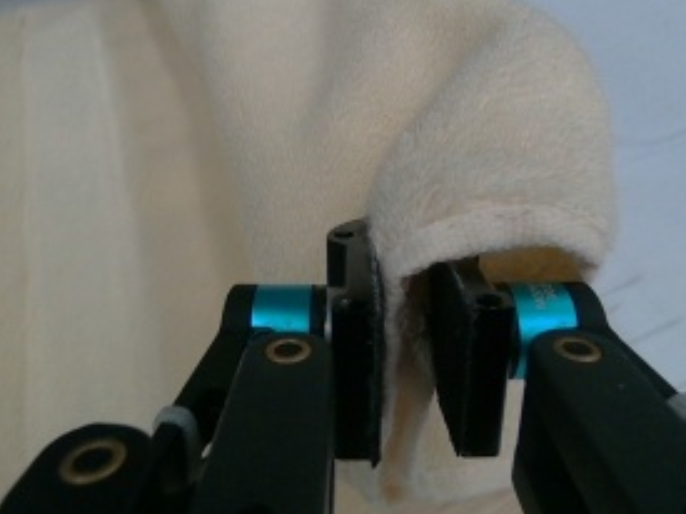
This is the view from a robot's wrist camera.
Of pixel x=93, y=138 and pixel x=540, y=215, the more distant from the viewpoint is pixel x=93, y=138.
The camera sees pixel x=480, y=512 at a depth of 162 mm.
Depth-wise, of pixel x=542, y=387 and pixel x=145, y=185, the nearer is pixel x=542, y=387.
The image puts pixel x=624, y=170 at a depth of 234 mm.
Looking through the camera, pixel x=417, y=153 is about 115 mm away.
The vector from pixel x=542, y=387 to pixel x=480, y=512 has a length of 114 mm.
